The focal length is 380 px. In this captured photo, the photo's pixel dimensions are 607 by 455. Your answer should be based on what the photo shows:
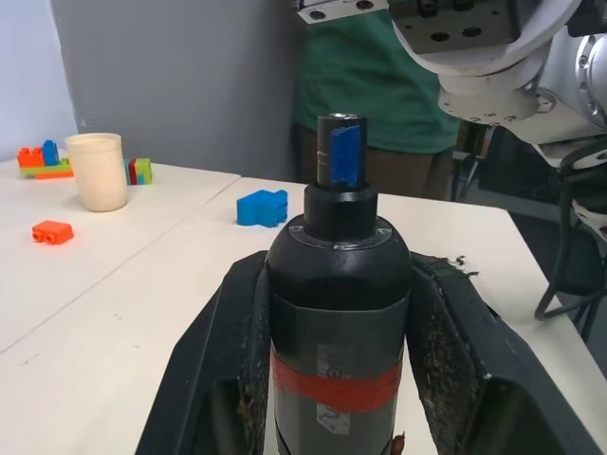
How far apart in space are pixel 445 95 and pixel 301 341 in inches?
6.46

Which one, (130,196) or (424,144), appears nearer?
(130,196)

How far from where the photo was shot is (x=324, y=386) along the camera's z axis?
3.17 inches

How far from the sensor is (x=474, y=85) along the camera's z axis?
0.160m

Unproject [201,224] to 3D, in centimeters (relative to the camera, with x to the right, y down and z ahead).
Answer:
(-12.2, -1.1, 46.3)

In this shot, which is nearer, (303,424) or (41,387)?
(303,424)

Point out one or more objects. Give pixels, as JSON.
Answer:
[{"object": "red band", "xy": [338, 382]}]

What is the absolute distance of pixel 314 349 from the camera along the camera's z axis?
3.05 inches

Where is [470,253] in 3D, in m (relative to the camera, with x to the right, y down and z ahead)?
(0.190, 0.023, 0.420)

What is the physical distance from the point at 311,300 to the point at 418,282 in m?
0.024

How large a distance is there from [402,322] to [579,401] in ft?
0.786

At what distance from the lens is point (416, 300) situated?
8.1 centimetres

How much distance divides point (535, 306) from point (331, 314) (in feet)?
1.076

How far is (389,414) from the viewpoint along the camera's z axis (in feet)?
0.300

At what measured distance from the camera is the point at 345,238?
0.076 metres

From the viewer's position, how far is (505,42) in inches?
4.87

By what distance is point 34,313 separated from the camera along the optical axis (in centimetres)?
29.4

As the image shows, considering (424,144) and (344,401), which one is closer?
(344,401)
